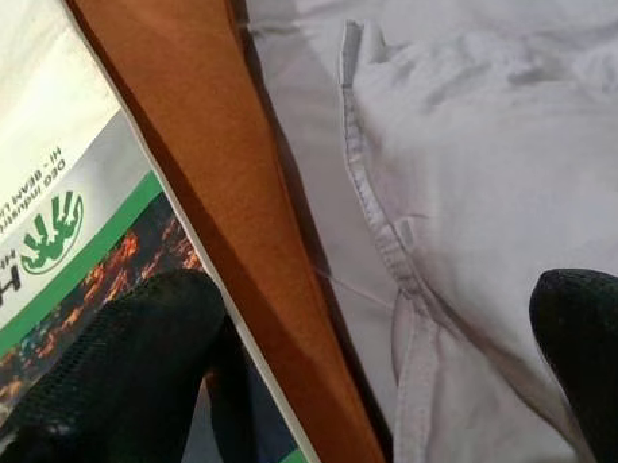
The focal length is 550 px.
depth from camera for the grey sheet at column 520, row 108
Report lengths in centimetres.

around 17.2 cm

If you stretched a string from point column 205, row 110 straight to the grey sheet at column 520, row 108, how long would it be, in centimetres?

around 9.9 cm

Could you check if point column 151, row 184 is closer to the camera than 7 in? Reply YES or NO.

YES

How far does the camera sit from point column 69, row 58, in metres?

around 0.182 m

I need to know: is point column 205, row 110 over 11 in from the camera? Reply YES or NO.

NO

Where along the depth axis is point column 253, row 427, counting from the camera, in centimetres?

around 9.7 cm

